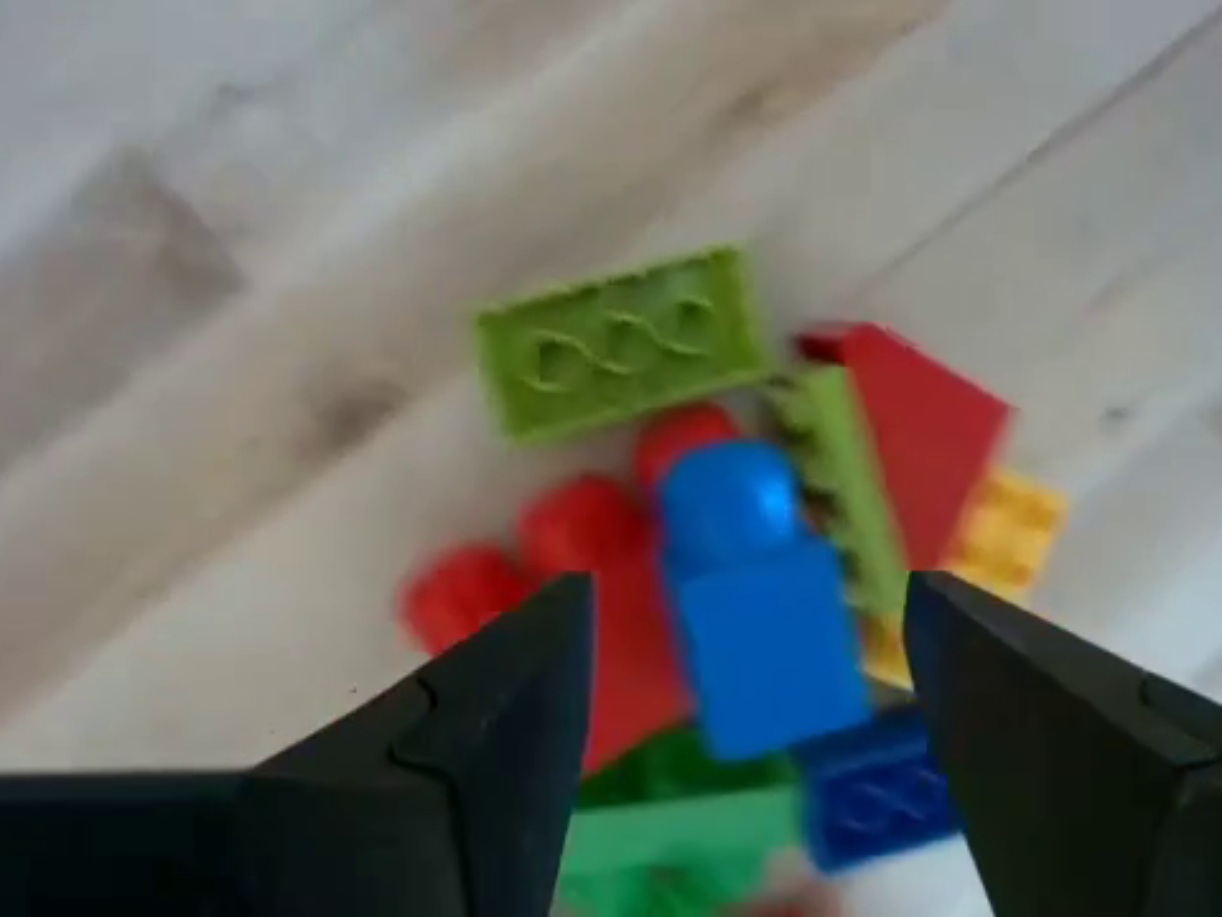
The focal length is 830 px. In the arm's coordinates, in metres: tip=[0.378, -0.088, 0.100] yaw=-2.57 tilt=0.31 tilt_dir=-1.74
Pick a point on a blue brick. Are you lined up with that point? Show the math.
Blue brick: at (754, 599)
Going straight down, the gripper lands at: (678, 528)
Error right in the image ≈ 0.014 m
Error up in the image ≈ -0.014 m
Image right, in the arm's axes = (cos(yaw), sin(yaw)) = (cos(-2.57), sin(-2.57)) = (-0.841, -0.541)
Image up, in the arm's axes = (-sin(yaw), cos(yaw)) = (0.541, -0.841)
Move = error right × image right + error up × image up = 0.014 × (-0.841, -0.541) + (-0.014) × (0.541, -0.841) = (-0.019, 0.004) m
Goal = tip + move = (0.378, -0.088) + (-0.019, 0.004) = (0.359, -0.084) m
Length of the move = √((-0.019)² + 0.004²) = 0.019 m
Lined up (within 0.02 m)? 0.019 < 0.02, so yes
